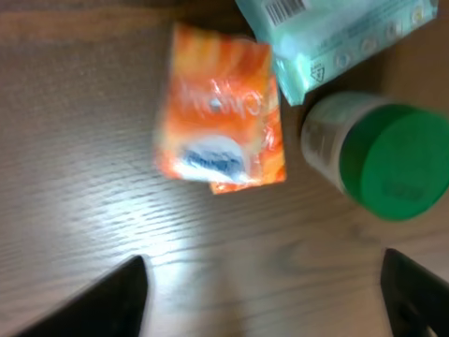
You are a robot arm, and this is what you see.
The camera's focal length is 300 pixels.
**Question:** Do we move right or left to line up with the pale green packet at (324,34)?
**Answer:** Right.

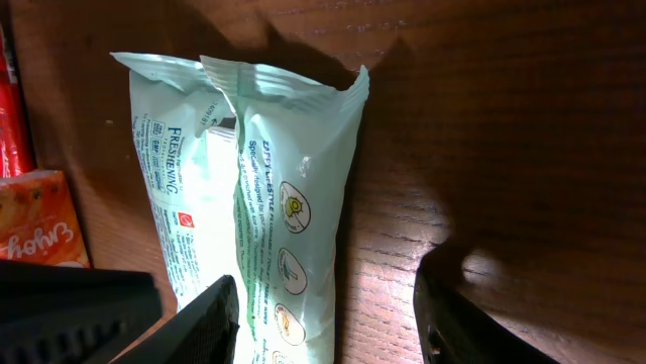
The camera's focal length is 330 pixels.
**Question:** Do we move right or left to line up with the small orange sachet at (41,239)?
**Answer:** Left.

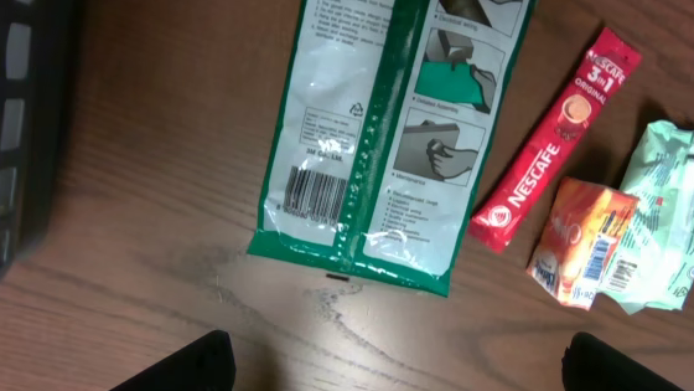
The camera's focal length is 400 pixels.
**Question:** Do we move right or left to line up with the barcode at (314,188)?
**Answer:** Left.

